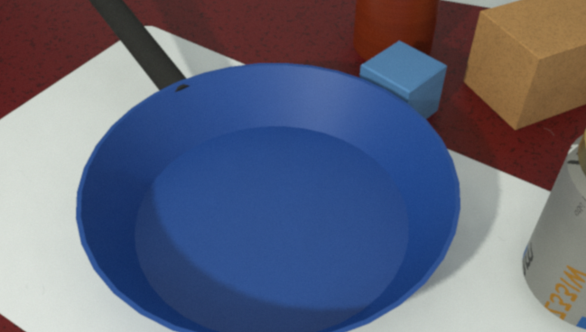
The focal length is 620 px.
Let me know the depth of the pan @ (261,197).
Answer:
43.6 centimetres
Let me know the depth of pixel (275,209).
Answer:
42.7 centimetres
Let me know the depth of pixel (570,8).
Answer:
48.7 centimetres
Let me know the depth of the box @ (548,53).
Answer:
44.4 centimetres
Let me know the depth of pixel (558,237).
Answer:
33.7 centimetres
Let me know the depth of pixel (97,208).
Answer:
39.1 centimetres
